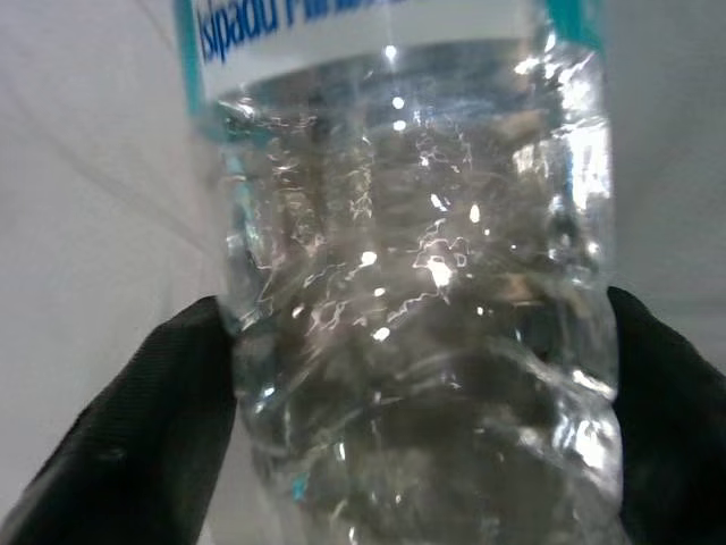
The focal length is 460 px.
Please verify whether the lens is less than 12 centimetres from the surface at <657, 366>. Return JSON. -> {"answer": true}
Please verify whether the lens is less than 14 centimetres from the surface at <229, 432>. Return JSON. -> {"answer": true}
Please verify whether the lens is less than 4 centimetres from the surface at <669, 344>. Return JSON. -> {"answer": false}
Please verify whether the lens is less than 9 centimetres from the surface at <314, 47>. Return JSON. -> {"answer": true}
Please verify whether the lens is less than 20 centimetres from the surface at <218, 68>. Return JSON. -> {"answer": true}
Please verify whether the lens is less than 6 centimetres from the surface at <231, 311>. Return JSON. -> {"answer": false}
